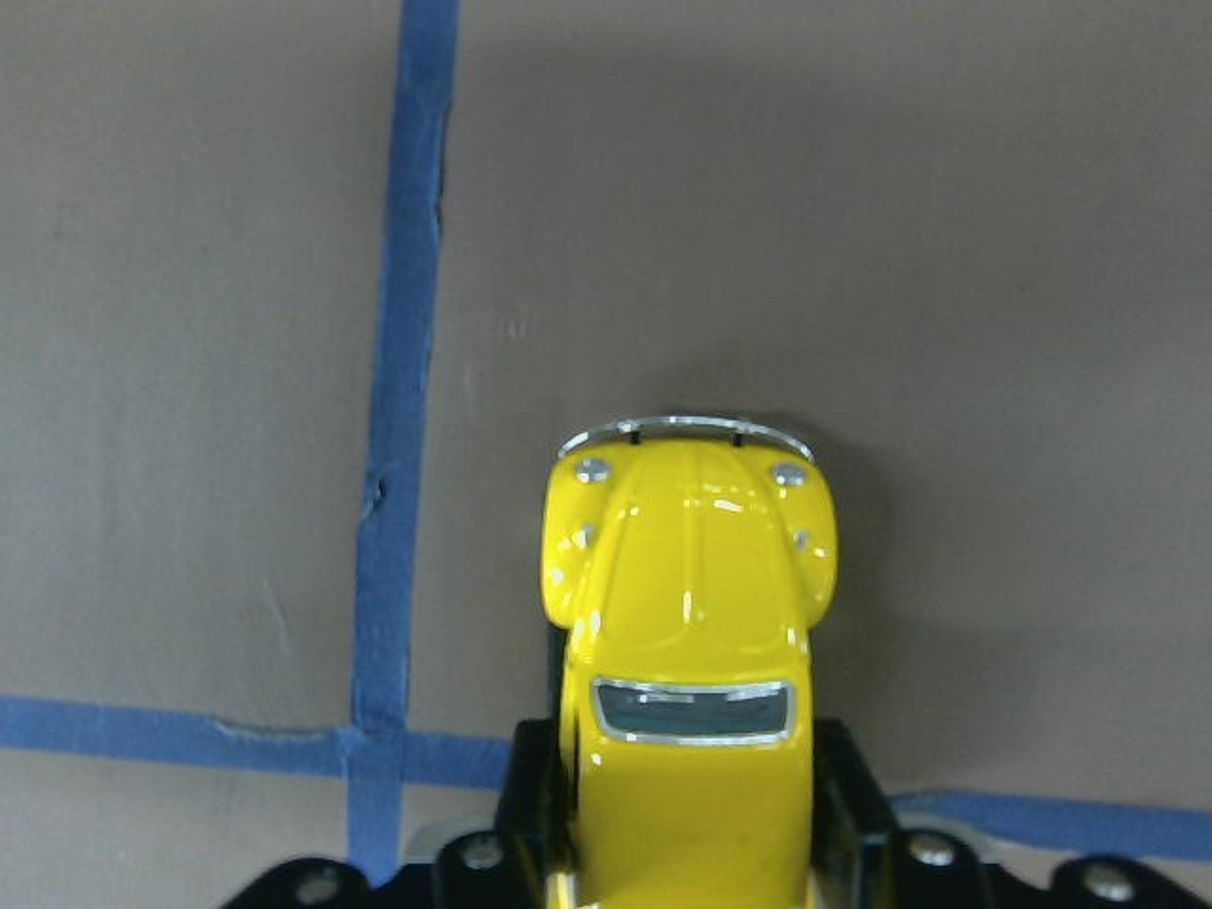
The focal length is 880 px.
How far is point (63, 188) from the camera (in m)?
0.16
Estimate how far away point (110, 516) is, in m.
0.16
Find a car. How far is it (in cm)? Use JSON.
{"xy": [688, 525], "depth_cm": 13.9}
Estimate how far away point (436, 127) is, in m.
0.16
